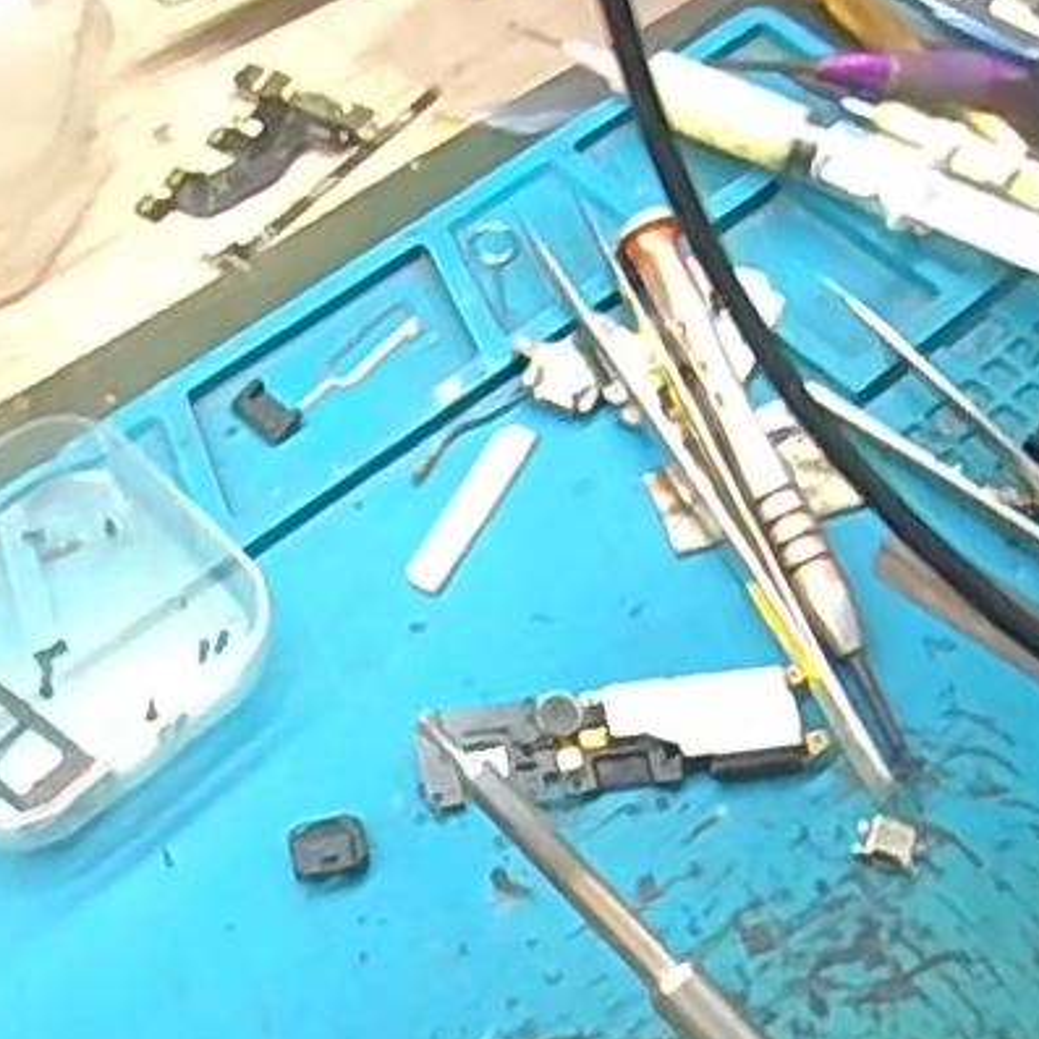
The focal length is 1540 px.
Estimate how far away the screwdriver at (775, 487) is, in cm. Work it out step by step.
Edge pixels: (637, 217), (889, 764)
Actual size across the view ≈ 10.8 cm
Size in pixels = √((889 - 637)² + (764 - 217)²) = 602 px
Depth = focal length × actual size / size in pixels = 1540 × 10.8 / 602 = 27.6 cm
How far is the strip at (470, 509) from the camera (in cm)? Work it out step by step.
Edge pixels: (524, 425), (416, 590)
Actual size across the view ≈ 3.6 cm
Size in pixels = √((524 - 416)² + (590 - 425)²) = 197 px
Depth = focal length × actual size / size in pixels = 1540 × 3.6 / 197 = 28.1 cm
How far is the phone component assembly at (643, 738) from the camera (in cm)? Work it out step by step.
Edge pixels: (415, 772), (800, 709)
Actual size across the view ≈ 6.5 cm
Size in pixels = √((800 - 415)² + (772 - 709)²) = 390 px
Depth = focal length × actual size / size in pixels = 1540 × 6.5 / 390 = 25.7 cm
